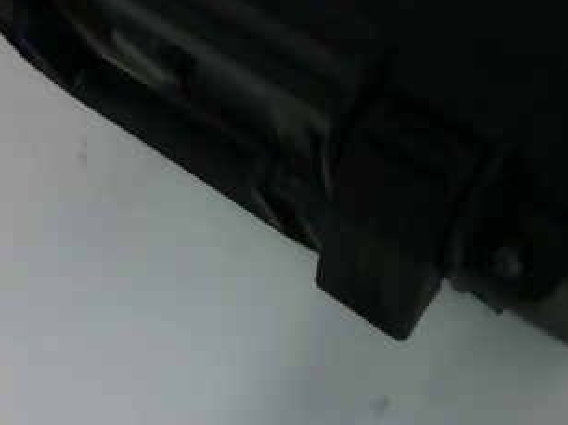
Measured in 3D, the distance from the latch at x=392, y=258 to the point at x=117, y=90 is 13.1 cm.
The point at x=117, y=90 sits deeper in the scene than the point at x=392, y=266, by 10.2 cm.
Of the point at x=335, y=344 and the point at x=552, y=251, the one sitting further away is the point at x=335, y=344.
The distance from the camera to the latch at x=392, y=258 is 22.1 cm.
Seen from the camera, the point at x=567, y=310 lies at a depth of 27.4 cm.
